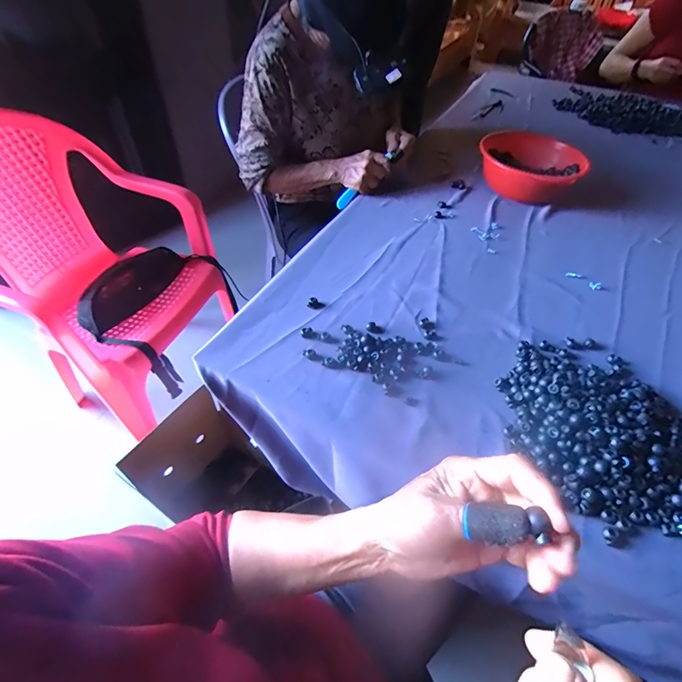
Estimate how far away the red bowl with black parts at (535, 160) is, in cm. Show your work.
Opposite edges: (479, 152), (590, 169)
Actual span ~ 26.1 cm
Apparent span = sqrt((590 - 479)**2 + (169 - 152)**2) = 112 px
Focal length ~ 390 px
Distance = focal length * actual span / apparent span = 390 * 26.1 / 112 = 90.9 cm
